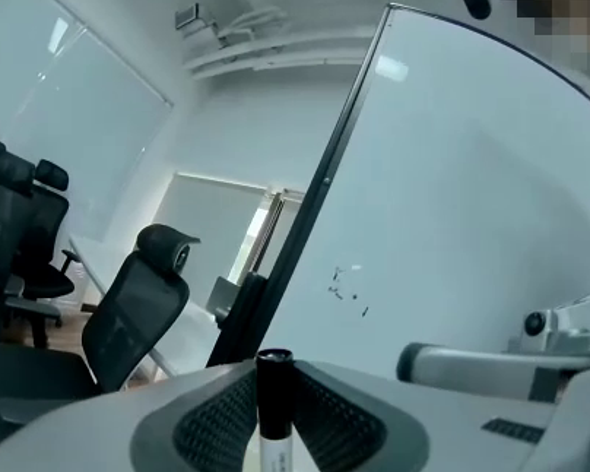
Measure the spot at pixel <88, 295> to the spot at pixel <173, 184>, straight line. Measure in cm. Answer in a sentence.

It's about 145 centimetres.

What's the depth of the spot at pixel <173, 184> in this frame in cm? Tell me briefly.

Around 206 centimetres.

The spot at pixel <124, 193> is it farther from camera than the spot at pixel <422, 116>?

yep

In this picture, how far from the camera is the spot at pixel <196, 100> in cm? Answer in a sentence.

It's 211 centimetres away.

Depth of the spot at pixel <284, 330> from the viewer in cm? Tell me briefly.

Estimated at 19 centimetres.

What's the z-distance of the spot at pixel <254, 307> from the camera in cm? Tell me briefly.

Somewhere near 20 centimetres.

